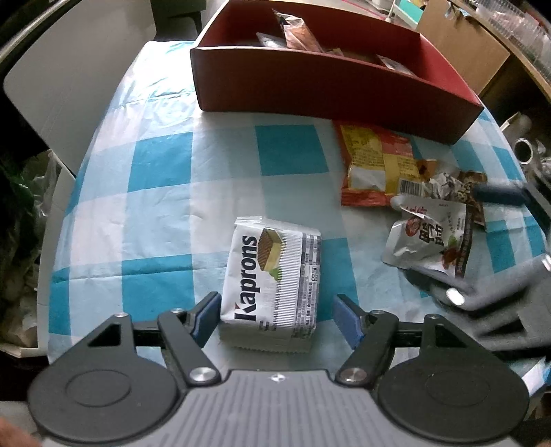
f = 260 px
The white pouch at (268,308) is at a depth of 14.6 cm.
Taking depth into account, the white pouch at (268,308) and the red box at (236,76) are 18.0 cm apart.
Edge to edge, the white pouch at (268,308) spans 5.7 cm.
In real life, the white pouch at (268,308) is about 8.3 cm long.
